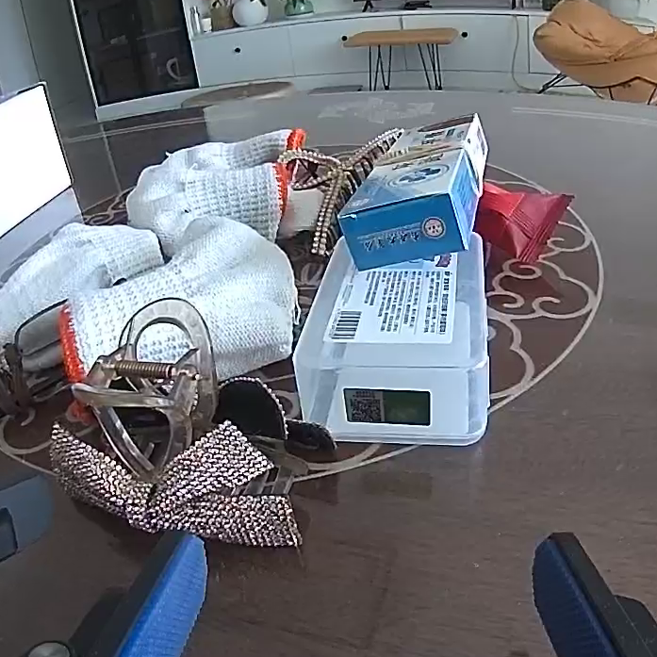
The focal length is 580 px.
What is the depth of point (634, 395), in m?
0.200
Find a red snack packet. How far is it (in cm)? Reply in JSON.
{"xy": [514, 221], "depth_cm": 26.3}
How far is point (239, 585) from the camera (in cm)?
15.9
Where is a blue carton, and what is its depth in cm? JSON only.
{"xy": [414, 204], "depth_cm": 19.5}
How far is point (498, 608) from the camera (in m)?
0.146
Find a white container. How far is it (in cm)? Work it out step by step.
Pixel: (409, 369)
Edges: (296, 344), (486, 340)
Apparent span = √((486 − 296)² + (344 − 340)²) = 190 px
True span ≈ 6.2 cm
Depth = focal length × true span ÷ apparent span = 580 × 6.2 ÷ 190 = 18.9 cm
